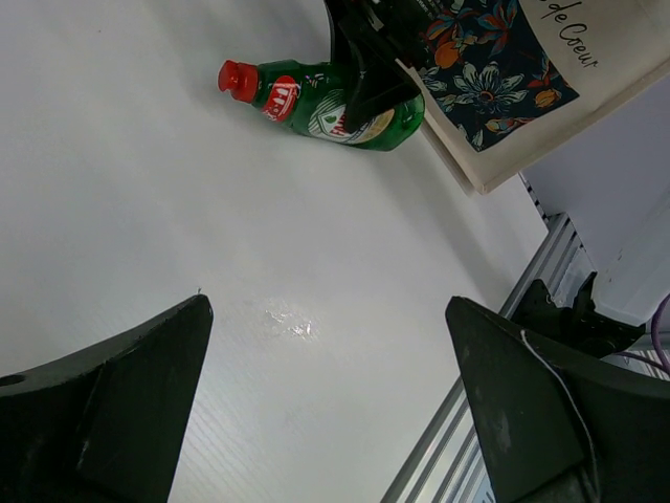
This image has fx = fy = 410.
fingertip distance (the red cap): 10.0 inches
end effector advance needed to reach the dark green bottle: 10.0 inches
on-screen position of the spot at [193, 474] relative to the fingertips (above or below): below
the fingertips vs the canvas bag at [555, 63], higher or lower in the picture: lower
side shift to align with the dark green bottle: left 1.1 inches
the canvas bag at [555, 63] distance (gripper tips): 16.5 inches
